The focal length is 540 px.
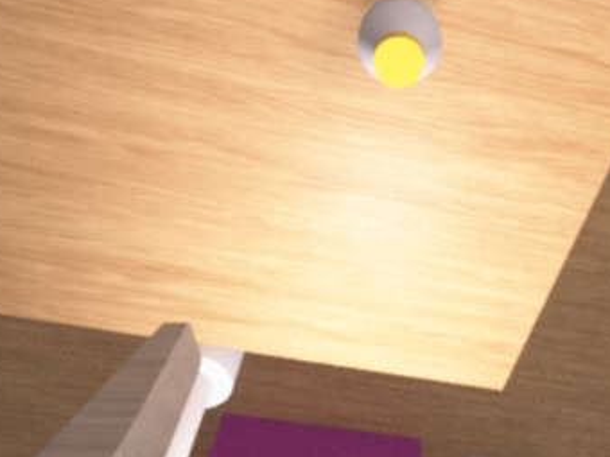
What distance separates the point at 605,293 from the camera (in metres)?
1.597

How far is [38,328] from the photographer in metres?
2.044

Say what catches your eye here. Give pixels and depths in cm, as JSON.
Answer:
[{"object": "bottle", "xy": [399, 31], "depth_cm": 29.9}]

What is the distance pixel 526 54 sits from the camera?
39.4 centimetres

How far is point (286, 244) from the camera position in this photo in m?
0.547

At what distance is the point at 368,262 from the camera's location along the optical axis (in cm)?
54.5

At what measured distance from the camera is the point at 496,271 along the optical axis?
527 mm

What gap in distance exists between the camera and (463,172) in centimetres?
46.7
